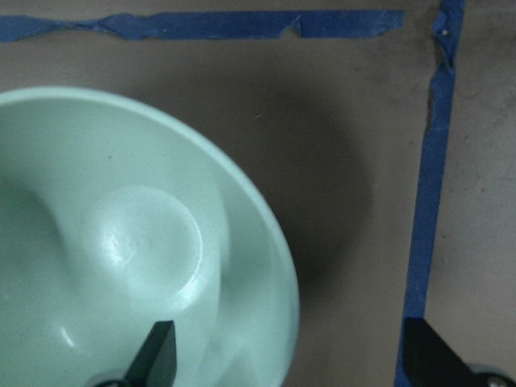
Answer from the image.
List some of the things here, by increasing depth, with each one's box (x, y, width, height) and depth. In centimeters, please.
- blue tape strip: [395, 0, 69, 387], 14.0 cm
- blue tape strip: [0, 10, 405, 32], 14.1 cm
- mint green bowl: [0, 87, 299, 300], 16.1 cm

